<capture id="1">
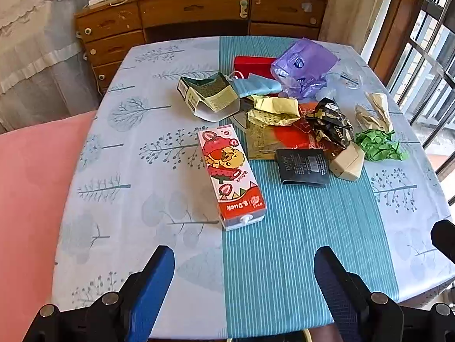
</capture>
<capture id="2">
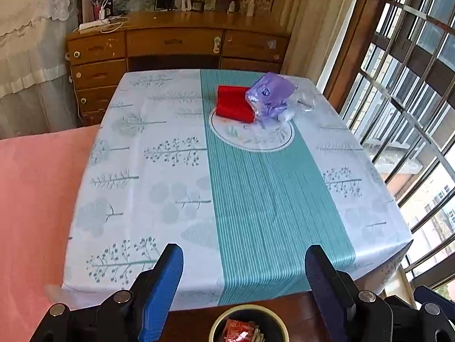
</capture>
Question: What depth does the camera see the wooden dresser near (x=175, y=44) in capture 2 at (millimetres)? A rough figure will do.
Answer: roughly 1040 millimeters

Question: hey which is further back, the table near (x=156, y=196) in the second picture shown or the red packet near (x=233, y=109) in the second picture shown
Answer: the red packet

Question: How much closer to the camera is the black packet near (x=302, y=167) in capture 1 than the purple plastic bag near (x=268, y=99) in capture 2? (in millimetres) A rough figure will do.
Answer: 277 millimeters

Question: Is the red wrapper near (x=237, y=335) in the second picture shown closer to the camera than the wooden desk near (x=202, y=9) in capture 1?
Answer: yes

